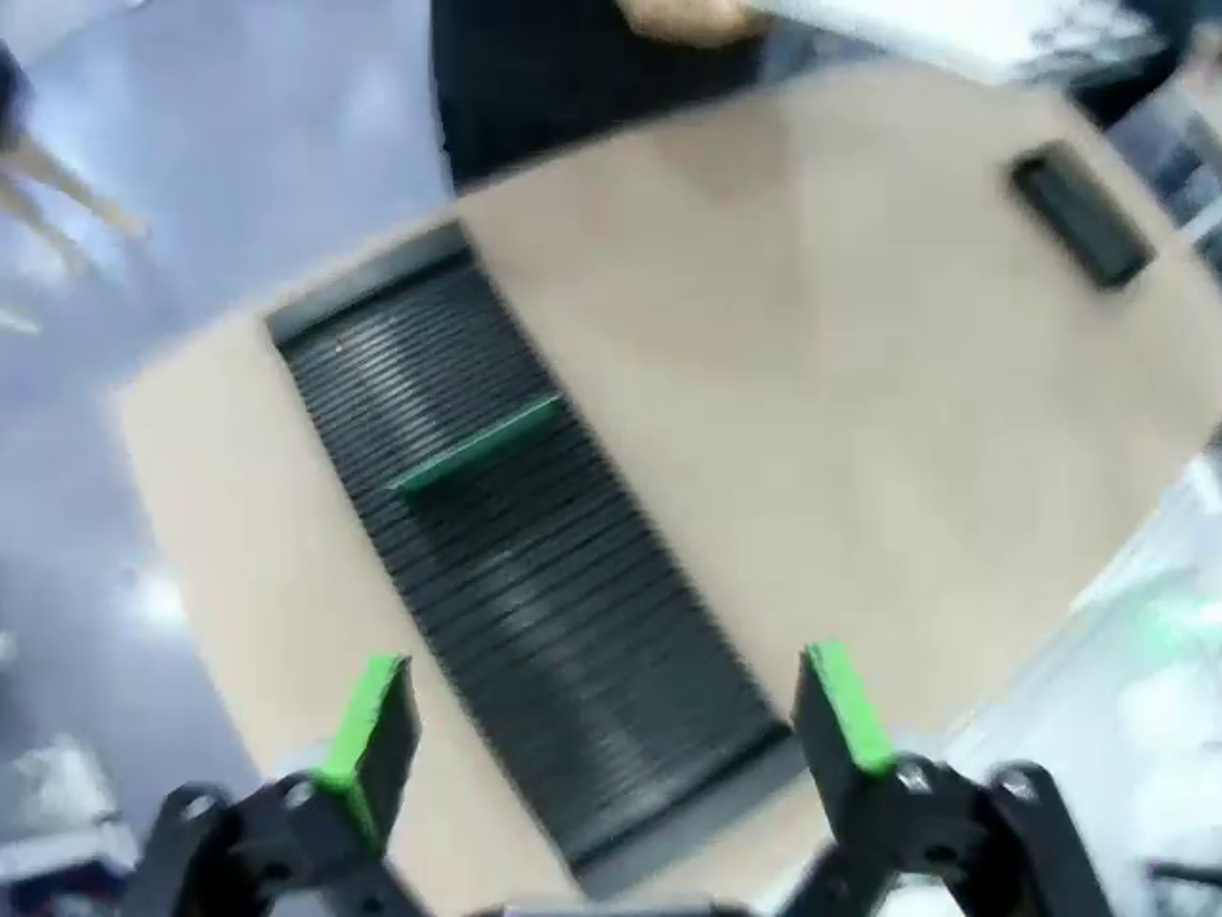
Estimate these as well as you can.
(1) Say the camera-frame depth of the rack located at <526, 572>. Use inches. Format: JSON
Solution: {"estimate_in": 18.2}
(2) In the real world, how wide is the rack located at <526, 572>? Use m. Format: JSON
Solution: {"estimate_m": 0.171}
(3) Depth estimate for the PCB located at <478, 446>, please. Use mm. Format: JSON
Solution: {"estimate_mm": 462}
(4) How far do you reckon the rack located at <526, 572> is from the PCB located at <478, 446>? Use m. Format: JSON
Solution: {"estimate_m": 0.091}
